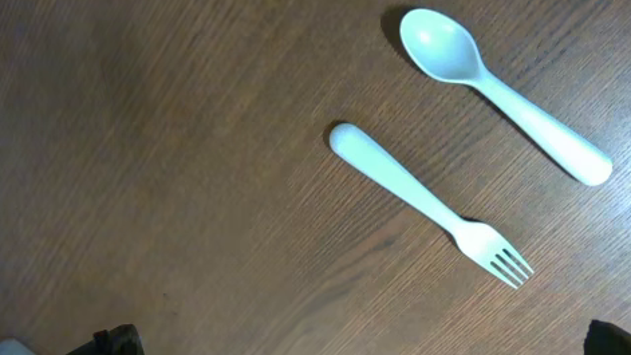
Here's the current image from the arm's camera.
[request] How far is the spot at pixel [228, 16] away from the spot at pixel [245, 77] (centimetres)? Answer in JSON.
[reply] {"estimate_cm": 3.8}
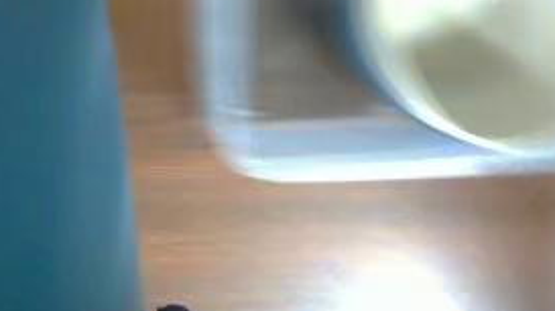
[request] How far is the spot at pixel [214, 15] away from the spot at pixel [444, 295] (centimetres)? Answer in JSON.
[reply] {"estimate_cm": 25.9}
